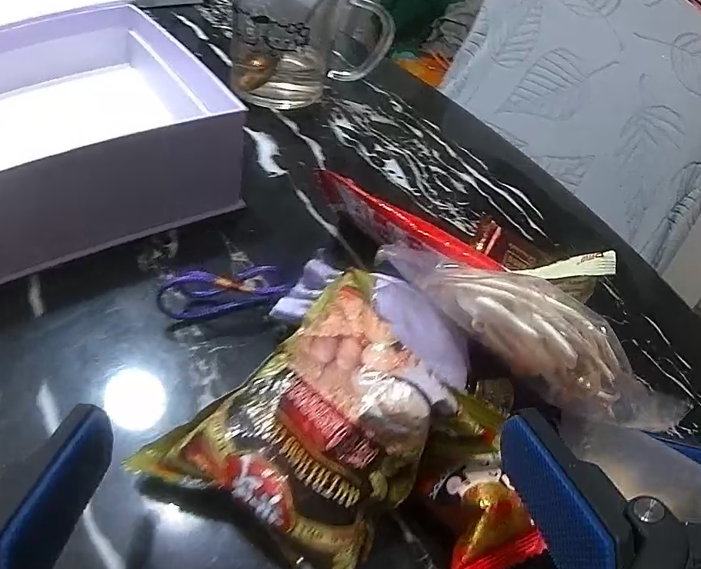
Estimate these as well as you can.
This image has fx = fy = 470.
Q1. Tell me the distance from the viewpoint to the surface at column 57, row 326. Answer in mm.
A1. The camera is 169 mm from the surface at column 57, row 326.

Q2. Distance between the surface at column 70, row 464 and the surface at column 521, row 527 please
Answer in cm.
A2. Straight line: 12.3 cm.

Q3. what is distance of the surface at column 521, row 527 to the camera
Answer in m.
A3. Somewhere near 0.123 m.

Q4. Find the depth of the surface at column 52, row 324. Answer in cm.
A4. Approximately 16.9 cm.

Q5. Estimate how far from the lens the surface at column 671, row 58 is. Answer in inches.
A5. It's roughly 17.1 in from the lens.

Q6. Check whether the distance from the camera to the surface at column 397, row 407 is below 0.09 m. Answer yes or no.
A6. no

